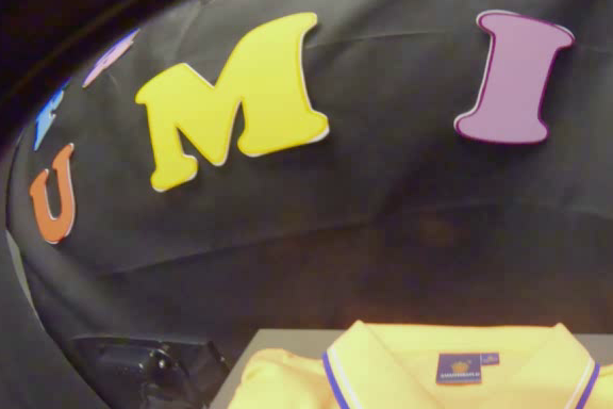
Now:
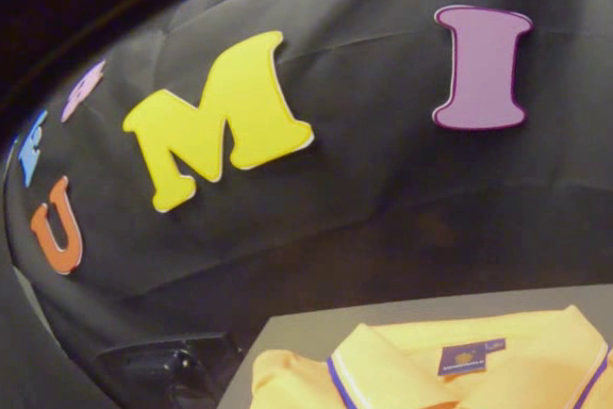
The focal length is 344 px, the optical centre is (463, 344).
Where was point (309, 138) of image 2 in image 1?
[323, 131]
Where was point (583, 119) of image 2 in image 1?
[608, 146]
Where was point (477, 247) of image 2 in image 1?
[477, 264]
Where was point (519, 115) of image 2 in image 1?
[543, 132]
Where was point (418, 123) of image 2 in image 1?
[438, 128]
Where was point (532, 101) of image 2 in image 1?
[558, 120]
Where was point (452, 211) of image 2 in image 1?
[458, 225]
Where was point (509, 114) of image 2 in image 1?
[532, 130]
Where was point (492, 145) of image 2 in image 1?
[509, 160]
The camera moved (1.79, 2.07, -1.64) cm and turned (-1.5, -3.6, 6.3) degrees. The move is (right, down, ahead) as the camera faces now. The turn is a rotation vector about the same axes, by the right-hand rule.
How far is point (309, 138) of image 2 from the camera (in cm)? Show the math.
Match in image 1: (323, 131)
Lens distortion: too large to triangulate
Depth ≈ 39.3 cm
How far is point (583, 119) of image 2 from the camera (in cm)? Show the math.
Match in image 1: (608, 146)
Lens distortion: too large to triangulate
Depth ≈ 38.3 cm
